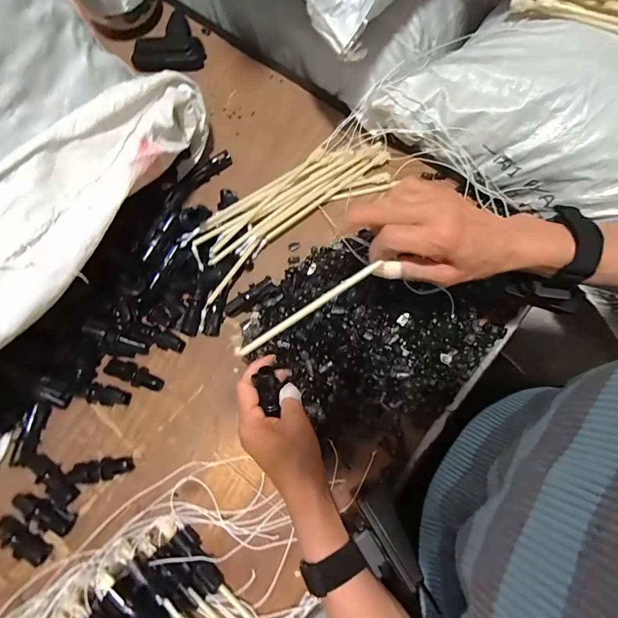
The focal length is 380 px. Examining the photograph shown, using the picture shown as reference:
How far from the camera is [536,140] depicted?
1.478 feet

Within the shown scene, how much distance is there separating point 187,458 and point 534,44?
0.63 m

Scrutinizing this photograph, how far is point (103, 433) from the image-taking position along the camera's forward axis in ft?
1.45

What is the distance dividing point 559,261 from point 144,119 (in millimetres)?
420

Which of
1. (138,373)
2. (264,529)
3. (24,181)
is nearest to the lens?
(24,181)

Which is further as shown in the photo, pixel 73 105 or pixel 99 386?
pixel 99 386

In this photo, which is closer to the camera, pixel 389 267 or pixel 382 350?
pixel 389 267

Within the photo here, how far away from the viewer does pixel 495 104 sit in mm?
446

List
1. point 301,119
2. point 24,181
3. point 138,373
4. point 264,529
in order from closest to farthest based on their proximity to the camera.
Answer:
point 24,181 → point 264,529 → point 138,373 → point 301,119

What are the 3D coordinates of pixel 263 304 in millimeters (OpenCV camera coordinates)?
(-56, -5, 469)

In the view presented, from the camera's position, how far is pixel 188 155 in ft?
1.66

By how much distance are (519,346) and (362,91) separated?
56.4 centimetres

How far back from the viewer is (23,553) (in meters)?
0.39

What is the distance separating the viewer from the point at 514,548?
0.21 metres

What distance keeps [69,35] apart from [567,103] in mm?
530

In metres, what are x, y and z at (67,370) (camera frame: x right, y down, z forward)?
(-0.274, 0.071, 0.430)

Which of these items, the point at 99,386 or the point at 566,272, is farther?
the point at 99,386

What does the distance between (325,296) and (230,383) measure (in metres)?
0.19

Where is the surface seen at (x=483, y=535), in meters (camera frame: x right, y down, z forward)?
(0.113, 0.146, 0.243)

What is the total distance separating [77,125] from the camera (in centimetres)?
35.6

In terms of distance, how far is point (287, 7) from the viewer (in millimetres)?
538

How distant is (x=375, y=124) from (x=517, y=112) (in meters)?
0.17

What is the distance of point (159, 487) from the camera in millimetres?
414
